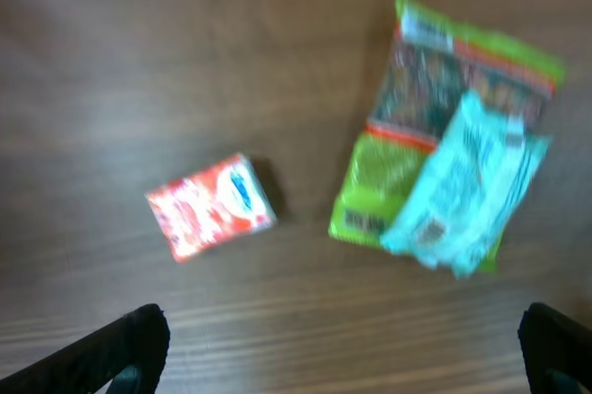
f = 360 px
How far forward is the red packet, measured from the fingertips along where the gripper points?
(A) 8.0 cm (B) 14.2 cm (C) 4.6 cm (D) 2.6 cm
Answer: B
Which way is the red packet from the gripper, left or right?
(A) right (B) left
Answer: B
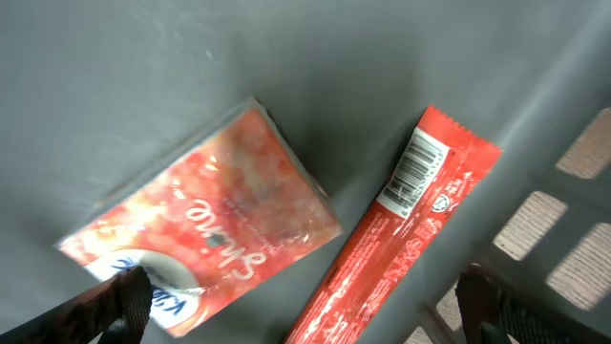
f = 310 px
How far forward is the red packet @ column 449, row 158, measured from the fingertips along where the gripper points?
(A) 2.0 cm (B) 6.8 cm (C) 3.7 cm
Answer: C
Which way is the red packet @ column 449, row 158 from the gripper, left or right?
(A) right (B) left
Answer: A
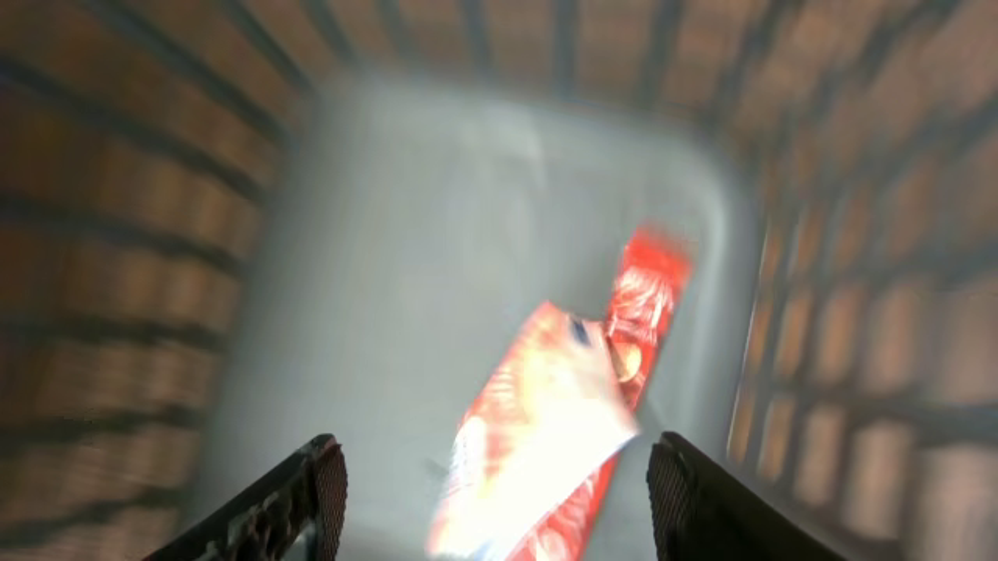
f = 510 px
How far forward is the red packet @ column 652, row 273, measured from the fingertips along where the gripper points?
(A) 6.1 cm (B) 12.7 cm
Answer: B
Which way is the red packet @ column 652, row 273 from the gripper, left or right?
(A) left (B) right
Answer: B
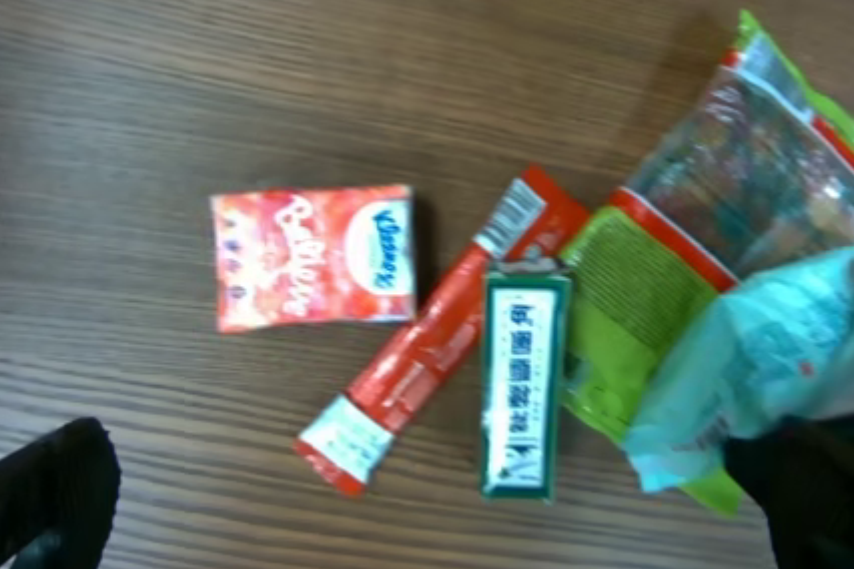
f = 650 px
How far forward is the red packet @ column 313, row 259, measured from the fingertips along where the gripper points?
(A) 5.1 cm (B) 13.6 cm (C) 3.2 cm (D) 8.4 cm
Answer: B
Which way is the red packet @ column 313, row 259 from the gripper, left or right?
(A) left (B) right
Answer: A
